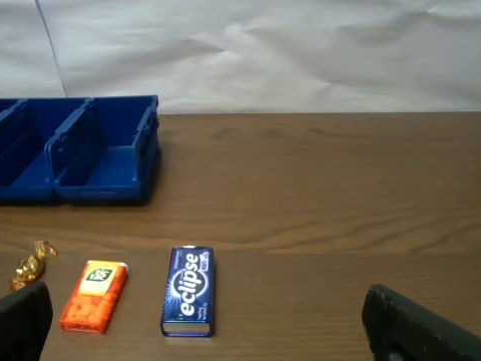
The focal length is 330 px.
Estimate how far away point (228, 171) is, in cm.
45.2
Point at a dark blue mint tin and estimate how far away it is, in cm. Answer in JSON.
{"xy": [186, 316], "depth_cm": 24.9}
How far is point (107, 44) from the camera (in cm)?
54.2
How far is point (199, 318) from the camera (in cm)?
24.8
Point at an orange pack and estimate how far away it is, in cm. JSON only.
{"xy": [88, 310], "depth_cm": 26.4}
